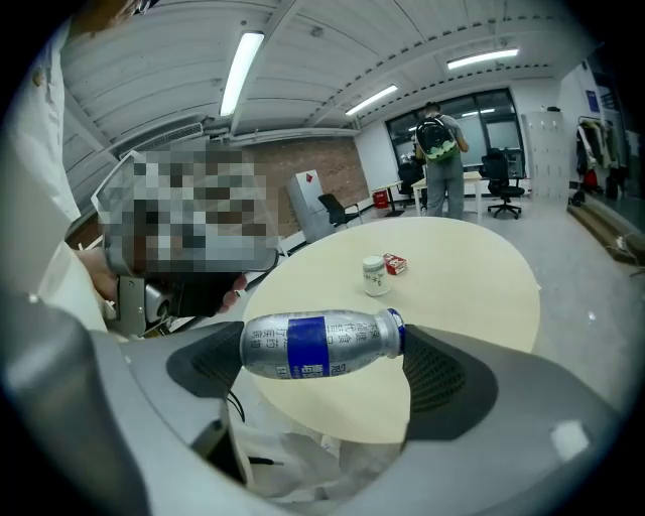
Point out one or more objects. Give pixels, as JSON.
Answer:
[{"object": "blue label", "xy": [316, 345]}]

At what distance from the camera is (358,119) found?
3.768 meters

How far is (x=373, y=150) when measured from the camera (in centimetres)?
426.7

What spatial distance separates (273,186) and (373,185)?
3.474 meters

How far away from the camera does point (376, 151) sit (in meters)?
4.211

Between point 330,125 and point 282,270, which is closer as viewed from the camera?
point 282,270

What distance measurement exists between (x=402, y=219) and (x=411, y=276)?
1.770 ft

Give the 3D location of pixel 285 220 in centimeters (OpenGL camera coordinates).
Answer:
(-83.4, 69.0, -334.1)

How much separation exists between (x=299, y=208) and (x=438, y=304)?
3147 mm

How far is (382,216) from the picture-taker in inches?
148.60

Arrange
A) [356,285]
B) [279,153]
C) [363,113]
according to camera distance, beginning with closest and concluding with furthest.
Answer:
[356,285] → [279,153] → [363,113]

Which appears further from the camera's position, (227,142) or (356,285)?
(227,142)

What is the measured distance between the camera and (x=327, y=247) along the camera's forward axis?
81.4 cm

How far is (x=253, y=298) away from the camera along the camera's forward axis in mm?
559

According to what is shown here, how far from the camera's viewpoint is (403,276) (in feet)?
1.335

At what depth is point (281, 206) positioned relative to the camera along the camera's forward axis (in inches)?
127.94

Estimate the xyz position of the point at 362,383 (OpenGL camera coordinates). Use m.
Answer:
(0.065, -0.220, -0.201)

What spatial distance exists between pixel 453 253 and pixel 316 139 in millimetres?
4464
